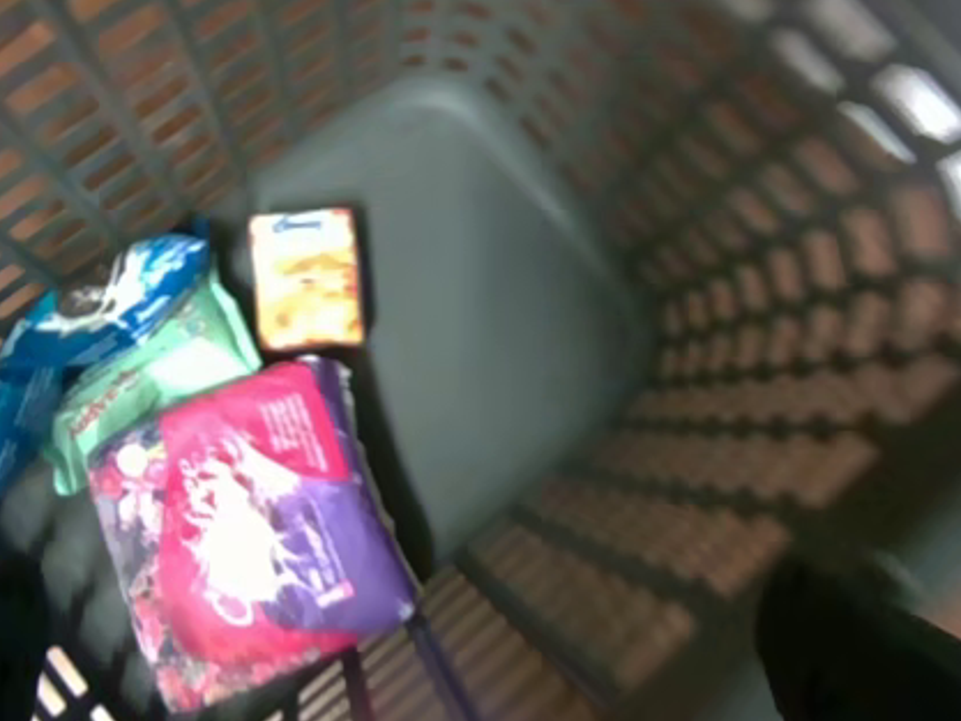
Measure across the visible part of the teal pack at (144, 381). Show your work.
Physical size ≈ 11.5 cm
Opposite edges: (45, 449), (241, 316)
Apparent size = √((241 − 45)² + (449 − 316)²) = 237 px
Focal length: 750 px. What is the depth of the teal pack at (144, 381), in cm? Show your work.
Distance = focal length × physical size / apparent size = 750 × 11.5 / 237 = 36.4 cm
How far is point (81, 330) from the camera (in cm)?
35.8
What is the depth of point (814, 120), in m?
0.276
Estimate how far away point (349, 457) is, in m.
0.355
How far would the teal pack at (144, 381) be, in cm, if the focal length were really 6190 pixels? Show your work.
Distance = focal length × physical size / apparent size = 6190 × 11.5 / 237 = 300.4 cm
